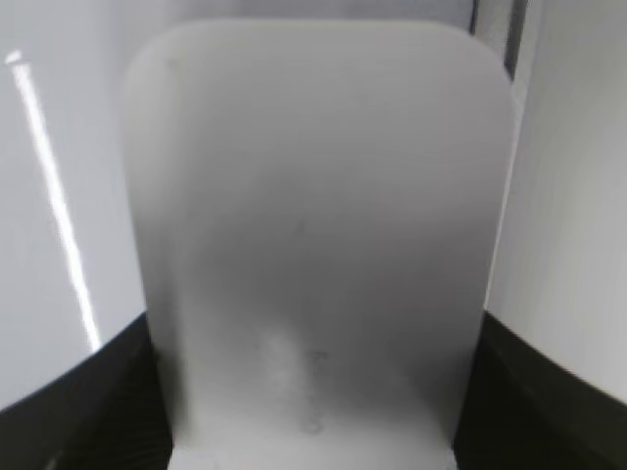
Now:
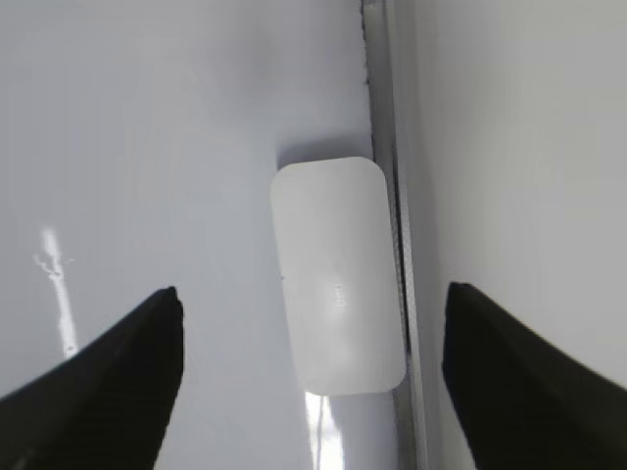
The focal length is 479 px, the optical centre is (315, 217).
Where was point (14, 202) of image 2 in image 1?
out of view
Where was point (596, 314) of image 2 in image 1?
out of view
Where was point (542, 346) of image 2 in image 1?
on the gripper
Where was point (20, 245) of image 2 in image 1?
out of view
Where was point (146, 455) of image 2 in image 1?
on the gripper
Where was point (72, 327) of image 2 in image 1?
out of view
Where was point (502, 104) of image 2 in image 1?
out of view
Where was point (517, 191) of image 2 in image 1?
out of view
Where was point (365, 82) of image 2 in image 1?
out of view
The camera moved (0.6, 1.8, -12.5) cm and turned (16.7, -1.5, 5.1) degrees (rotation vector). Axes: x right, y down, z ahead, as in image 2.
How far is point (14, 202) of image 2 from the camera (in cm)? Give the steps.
In image 1: out of view, so can't triangulate
Depth by eye ≈ 28.8 cm
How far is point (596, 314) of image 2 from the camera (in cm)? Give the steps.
In image 1: out of view, so can't triangulate
Depth by eye ≈ 28.6 cm
